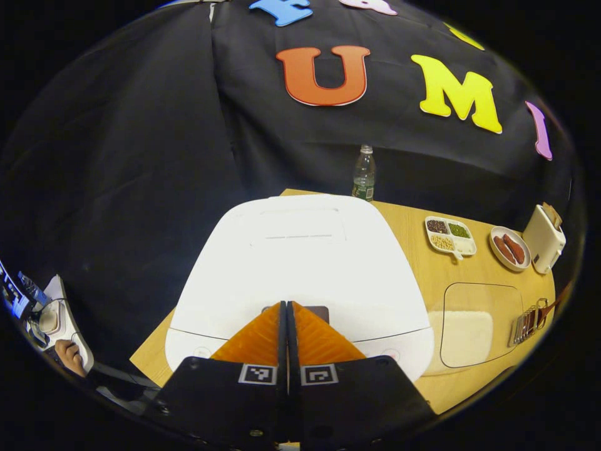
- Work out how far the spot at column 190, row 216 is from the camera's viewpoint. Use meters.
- 0.658 m from the camera.
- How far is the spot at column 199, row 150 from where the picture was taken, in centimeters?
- Around 58.7 cm.
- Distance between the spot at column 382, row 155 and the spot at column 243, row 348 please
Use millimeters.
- Just about 621 mm.
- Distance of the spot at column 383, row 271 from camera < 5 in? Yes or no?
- no
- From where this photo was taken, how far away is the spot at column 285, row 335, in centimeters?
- About 10.4 cm from the camera.
